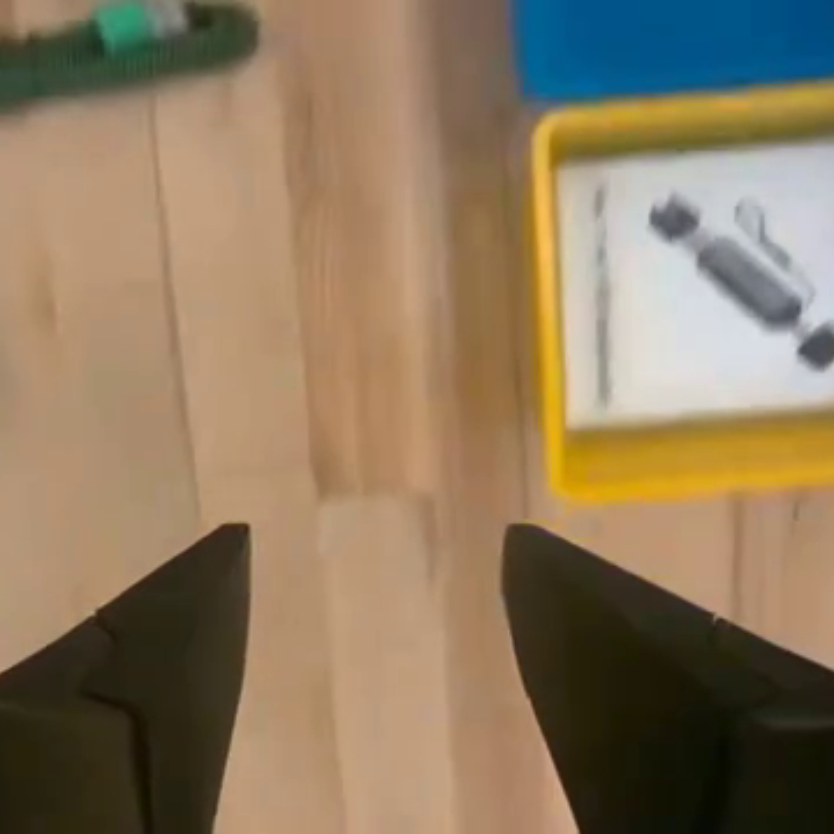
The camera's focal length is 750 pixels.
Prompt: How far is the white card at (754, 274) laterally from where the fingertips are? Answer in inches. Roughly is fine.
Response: 5 inches to the right.

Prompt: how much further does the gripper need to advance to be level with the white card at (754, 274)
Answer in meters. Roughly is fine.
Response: 0.14 meters or so.

